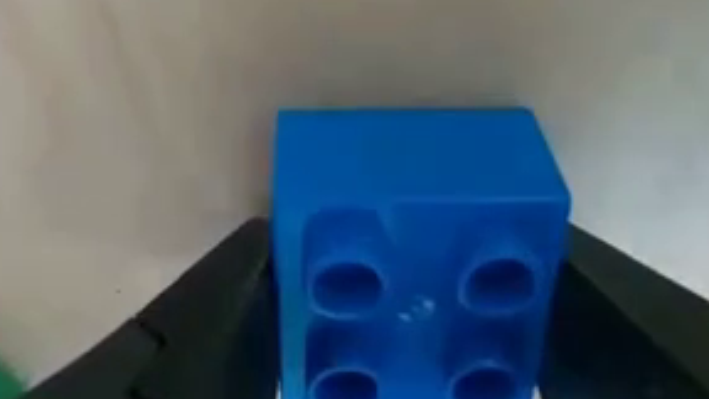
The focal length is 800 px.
Input: Tell me how far it is between the point at x=486, y=355 and the blue block at x=419, y=262.
Output: 0.015 meters
Input: From this vantage point, how far off is the blue block at x=419, y=262?
Output: Roughly 0.088 meters from the viewpoint.
Input: At what distance from the camera does the point at x=360, y=72 appear?
Output: Maybe 0.101 meters.
Input: I need the actual distance from the point at x=360, y=72 to the point at x=700, y=6, not the on-screen one.
Output: They're about 0.043 meters apart.
Input: For this image, is the camera closer to the point at x=77, y=333 or not, when compared with the point at x=486, y=355? Write 1 for yes and 0 for no.
Output: 0
Input: Can you tell how far the point at x=638, y=365 is from the camera?
Output: Close to 0.074 meters.
